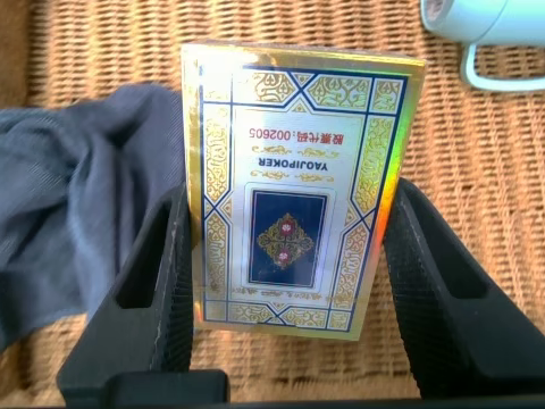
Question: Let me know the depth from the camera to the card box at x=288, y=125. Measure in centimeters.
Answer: Roughly 9.3 cm

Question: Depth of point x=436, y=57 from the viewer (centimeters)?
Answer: Roughly 26.1 cm

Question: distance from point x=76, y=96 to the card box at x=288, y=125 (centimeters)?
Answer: Roughly 21.1 cm

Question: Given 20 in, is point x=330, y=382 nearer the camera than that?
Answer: Yep

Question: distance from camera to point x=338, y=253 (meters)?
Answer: Roughly 0.112 m

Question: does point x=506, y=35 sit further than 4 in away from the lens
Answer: Yep

